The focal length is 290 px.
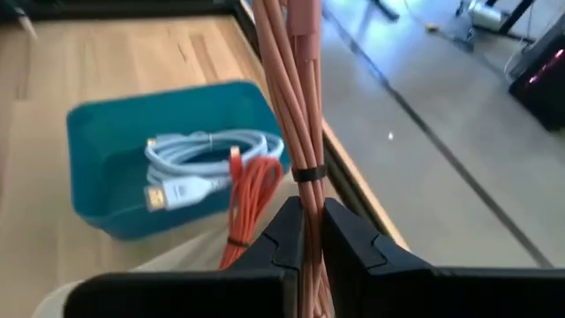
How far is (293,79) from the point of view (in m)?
0.092

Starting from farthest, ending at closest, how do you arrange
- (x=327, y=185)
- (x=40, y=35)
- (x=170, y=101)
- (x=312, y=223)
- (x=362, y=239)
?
(x=40, y=35)
(x=327, y=185)
(x=170, y=101)
(x=312, y=223)
(x=362, y=239)

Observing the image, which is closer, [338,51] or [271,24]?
[271,24]

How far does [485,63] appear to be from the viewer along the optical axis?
8.110 feet

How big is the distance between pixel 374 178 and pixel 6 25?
1397 millimetres

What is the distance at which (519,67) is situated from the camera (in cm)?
234.7

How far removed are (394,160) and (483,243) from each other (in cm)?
57.3

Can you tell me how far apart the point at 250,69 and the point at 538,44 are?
275.7 cm

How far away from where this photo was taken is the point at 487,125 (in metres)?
1.931

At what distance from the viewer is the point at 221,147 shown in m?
0.325

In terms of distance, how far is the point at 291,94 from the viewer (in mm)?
92

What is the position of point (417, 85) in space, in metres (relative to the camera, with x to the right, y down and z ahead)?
(0.932, -0.538, 2.065)

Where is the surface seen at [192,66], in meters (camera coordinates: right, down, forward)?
(-0.143, -0.137, 0.422)

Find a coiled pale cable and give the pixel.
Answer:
(207, 147)

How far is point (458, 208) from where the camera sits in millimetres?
1461

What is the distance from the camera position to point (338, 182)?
328 millimetres

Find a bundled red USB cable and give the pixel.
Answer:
(296,115)

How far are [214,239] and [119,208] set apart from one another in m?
0.115

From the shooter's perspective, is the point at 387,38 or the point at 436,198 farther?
the point at 387,38
